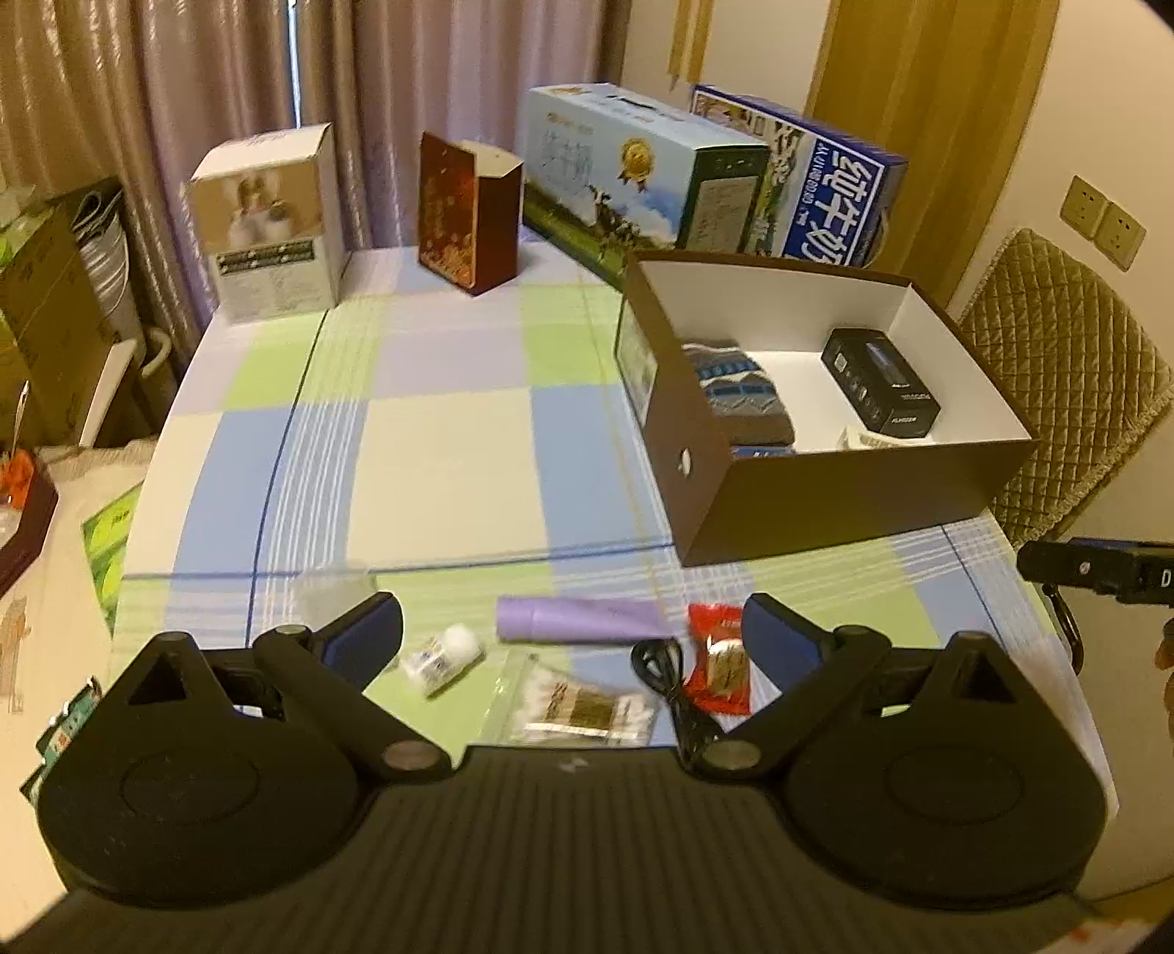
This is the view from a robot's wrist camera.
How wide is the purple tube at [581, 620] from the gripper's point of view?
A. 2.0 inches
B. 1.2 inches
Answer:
B.
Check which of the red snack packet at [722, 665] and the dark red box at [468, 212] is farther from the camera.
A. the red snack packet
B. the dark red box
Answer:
B.
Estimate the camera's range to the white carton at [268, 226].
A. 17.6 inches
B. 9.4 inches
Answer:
A.
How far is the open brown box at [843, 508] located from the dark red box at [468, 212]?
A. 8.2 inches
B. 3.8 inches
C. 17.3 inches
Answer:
C.
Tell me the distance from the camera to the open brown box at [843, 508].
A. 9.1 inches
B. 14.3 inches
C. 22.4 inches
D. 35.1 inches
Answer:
B.
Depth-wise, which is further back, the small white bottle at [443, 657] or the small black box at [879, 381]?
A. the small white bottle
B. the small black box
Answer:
B.
